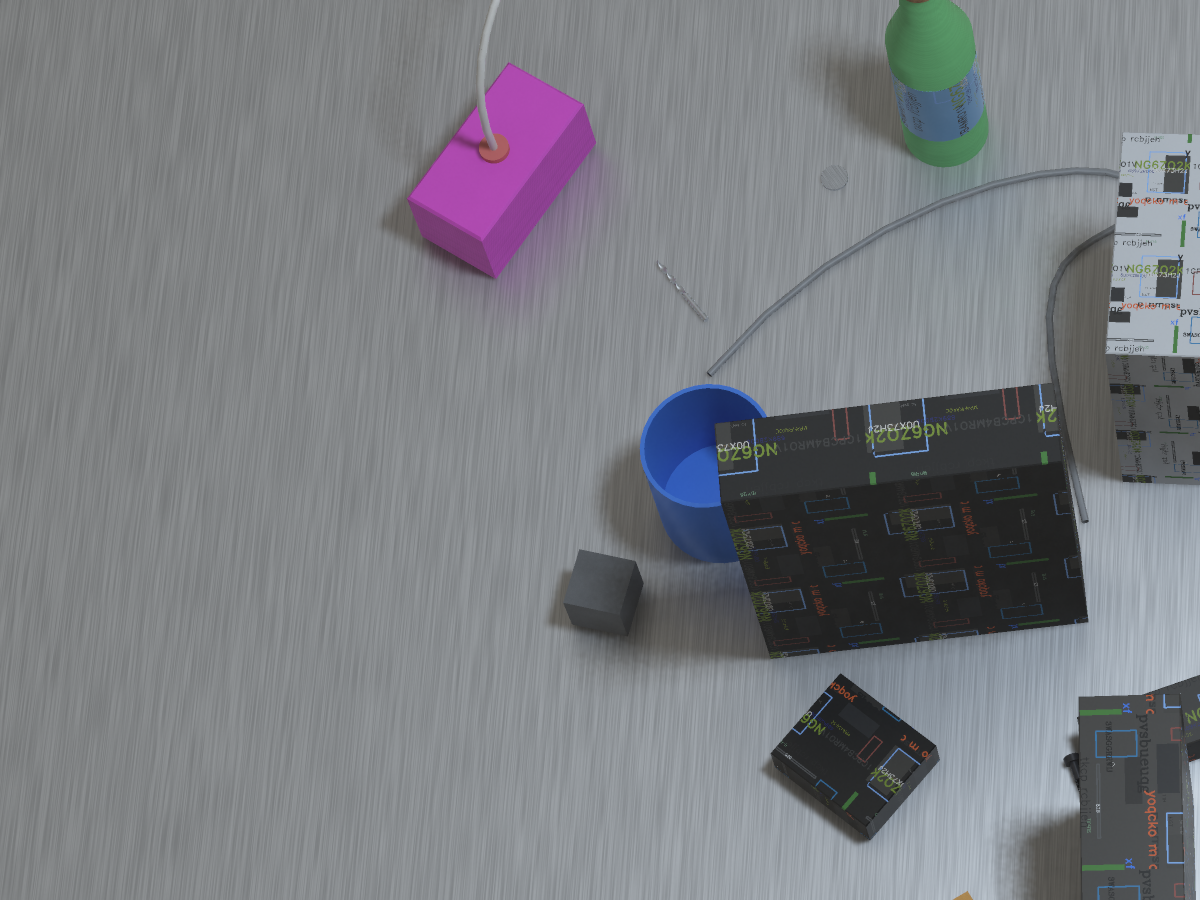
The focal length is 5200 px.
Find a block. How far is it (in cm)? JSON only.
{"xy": [603, 592], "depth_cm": 350.1}
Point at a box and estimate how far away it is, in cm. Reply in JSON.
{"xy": [904, 520], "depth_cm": 330.5}
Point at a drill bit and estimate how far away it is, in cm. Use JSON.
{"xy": [684, 293], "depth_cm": 362.2}
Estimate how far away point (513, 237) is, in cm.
363.9
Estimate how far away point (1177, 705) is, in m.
3.238
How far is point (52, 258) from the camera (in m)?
3.710
